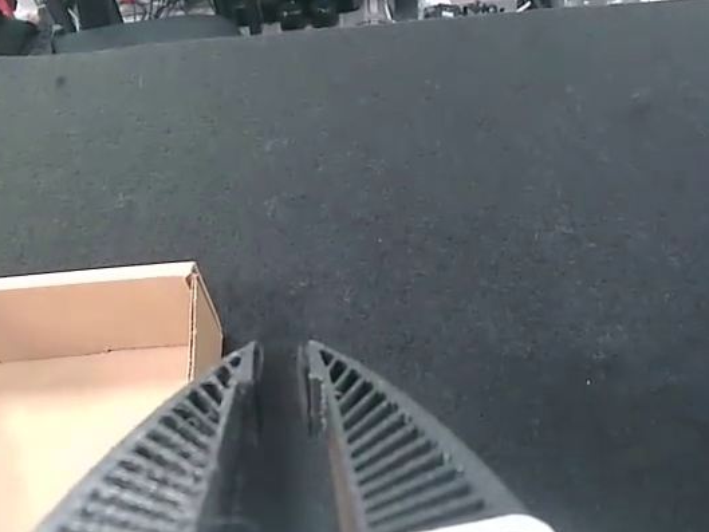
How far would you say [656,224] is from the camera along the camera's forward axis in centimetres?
28.8

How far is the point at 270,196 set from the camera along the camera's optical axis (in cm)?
31.2

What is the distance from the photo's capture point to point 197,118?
0.35 metres

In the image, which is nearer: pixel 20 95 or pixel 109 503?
pixel 109 503

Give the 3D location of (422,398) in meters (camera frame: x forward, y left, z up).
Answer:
(0.243, -0.027, -0.053)

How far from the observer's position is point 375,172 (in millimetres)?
318

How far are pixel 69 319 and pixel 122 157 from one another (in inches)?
5.12

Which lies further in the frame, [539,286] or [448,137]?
[448,137]

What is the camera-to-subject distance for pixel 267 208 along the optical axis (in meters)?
0.31

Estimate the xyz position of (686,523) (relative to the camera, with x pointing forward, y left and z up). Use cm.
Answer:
(21.2, -11.3, -8.7)

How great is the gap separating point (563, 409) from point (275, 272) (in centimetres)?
13.6

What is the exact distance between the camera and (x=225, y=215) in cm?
30.6

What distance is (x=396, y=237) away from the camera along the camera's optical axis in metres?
0.29

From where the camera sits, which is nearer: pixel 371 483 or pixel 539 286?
pixel 371 483

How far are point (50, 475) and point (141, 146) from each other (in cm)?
18.6

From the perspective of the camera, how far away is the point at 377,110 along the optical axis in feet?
1.14

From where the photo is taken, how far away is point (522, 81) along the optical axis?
35.2 cm

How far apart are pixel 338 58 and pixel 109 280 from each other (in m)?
0.22

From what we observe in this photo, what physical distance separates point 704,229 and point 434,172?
12.5cm

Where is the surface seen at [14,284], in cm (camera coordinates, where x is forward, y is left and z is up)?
(21.8, 12.5, -0.7)

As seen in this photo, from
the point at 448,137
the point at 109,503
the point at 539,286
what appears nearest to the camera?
the point at 109,503

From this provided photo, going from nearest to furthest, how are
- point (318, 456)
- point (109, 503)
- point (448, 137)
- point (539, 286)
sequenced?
point (109, 503) → point (318, 456) → point (539, 286) → point (448, 137)

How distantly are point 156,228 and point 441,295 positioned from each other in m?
0.15
